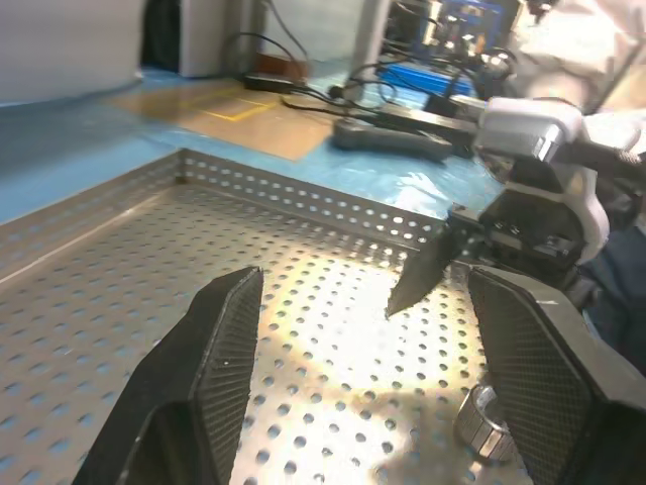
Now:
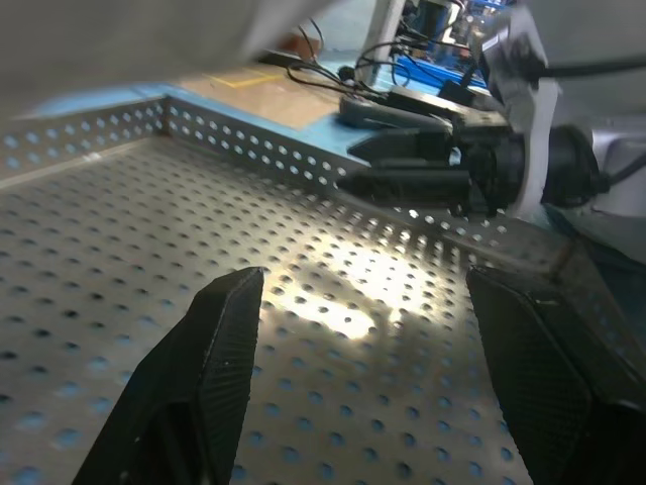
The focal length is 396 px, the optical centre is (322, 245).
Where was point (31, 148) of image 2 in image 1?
[81, 214]
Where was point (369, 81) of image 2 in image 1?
[358, 97]
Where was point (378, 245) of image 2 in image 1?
[379, 268]
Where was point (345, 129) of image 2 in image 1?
[340, 153]
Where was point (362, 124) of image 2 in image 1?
[356, 147]
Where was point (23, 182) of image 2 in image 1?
[78, 245]
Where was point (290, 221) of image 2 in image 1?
[301, 254]
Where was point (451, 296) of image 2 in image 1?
[445, 309]
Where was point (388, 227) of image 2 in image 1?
[387, 251]
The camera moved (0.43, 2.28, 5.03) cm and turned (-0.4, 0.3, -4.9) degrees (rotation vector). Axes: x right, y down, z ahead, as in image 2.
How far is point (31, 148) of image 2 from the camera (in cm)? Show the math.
In image 1: (81, 214)
Lens distortion: small
Corrected for the turn = (81, 214) rotated by (0.4, -0.3, 4.9) degrees = (82, 190)
Shift in x = 82 - 31 = 51 px
Pixels from centre = 82 - 322 = -240 px
Depth = (focal length · move right - pixels from centre · move ahead) / shift = (396 · 0.43 - (-240) · 5.03) / 51 = (170.28 - (-1207.2)) / 51 = 1377.48 / 51 = 27.0 cm
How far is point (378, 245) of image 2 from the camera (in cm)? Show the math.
In image 1: (379, 268)
Lens distortion: small
Corrected for the turn = (379, 268) rotated by (0.4, -0.3, 4.9) degrees = (375, 270)
Shift in y = 270 - 245 = 25 px
Pixels from centre = 270 - 245 = 25 px
Depth = (focal length · move down - pixels from centre · move ahead) / shift = (396 · 2.28 - 25 · 5.03) / 25 = (902.88 - 125.75) / 25 = 777.13 / 25 = 31.1 cm
